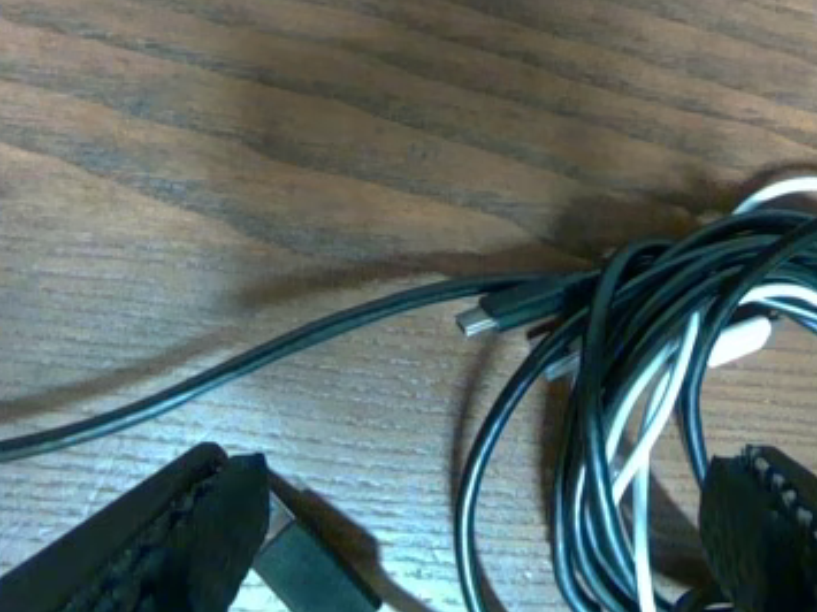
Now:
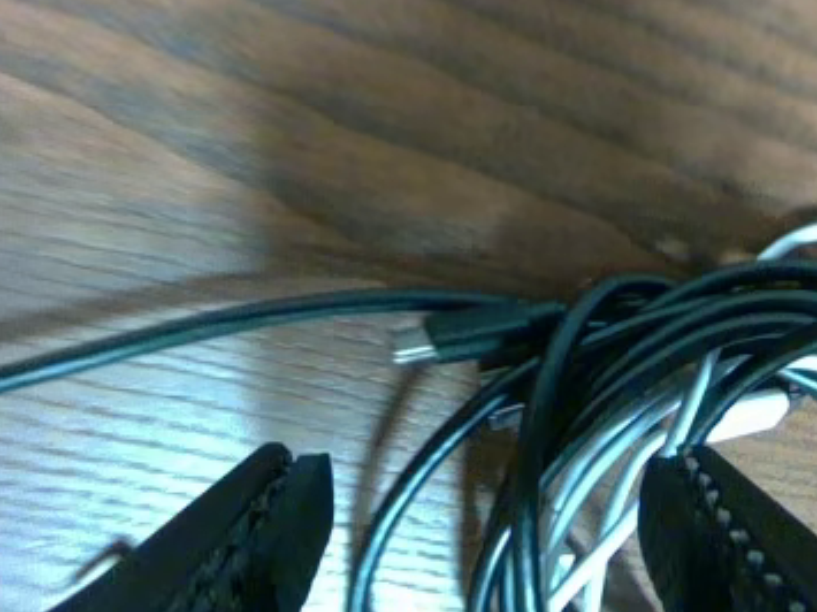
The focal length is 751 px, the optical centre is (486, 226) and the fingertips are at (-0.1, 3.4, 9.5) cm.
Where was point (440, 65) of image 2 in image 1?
[355, 103]
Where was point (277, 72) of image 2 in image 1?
[220, 121]
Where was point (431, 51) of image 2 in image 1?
[346, 93]
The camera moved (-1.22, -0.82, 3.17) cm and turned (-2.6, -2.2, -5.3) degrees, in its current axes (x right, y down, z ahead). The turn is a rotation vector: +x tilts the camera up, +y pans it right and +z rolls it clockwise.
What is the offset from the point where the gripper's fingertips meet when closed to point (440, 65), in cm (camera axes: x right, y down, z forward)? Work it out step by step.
Same point in image 1: (355, 103)
Lens distortion: small
Corrected for the turn = (355, 103) rotated by (2.6, 2.2, 5.3) degrees = (397, 58)
Disparity in x = 397 - 440 = -43 px
Pixels from centre = 397 - 486 = -89 px
Depth = (focal length * move right - pixels from centre * move ahead) / disparity = (751 * (-1.22) - (-89) * 3.17) / (-43) = (-916.22 - (-282.13)) / (-43) = -634.09 / (-43) = 14.7 cm
Right of the camera = (x - centre x) * depth / focal length = (440 - 486) * 14.7 / 751 = -0.9 cm
Down from the camera = (y - centre y) * depth / focal length = (65 - 226) * 14.7 / 751 = -3.2 cm
From the fingertips = (right, down, depth) - fingertips = (-0.9, -3.2, 14.7) - (-0.1, 3.4, 9.5) = (-0.8, -6.6, 5.2) cm
Is that point where the fingertips would close? no
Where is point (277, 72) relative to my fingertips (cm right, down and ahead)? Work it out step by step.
Same point in image 1: (220, 121)
Lens distortion: small
Corrected for the turn = (220, 121) rotated by (2.6, 2.2, 5.3) degrees = (262, 65)
Disparity in x = 262 - 277 = -15 px
Pixels from centre = 262 - 486 = -224 px
Depth = (focal length * move right - pixels from centre * move ahead) / disparity = (751 * (-1.22) - (-224) * 3.17) / (-15) = (-916.22 - (-710.08)) / (-15) = -206.14 / (-15) = 13.7 cm
Right of the camera = (x - centre x) * depth / focal length = (277 - 486) * 13.7 / 751 = -3.8 cm
Down from the camera = (y - centre y) * depth / focal length = (72 - 226) * 13.7 / 751 = -2.8 cm
From the fingertips = (right, down, depth) - fingertips = (-3.8, -2.8, 13.7) - (-0.1, 3.4, 9.5) = (-3.7, -6.2, 4.2) cm
Is that point where the fingertips would close? no
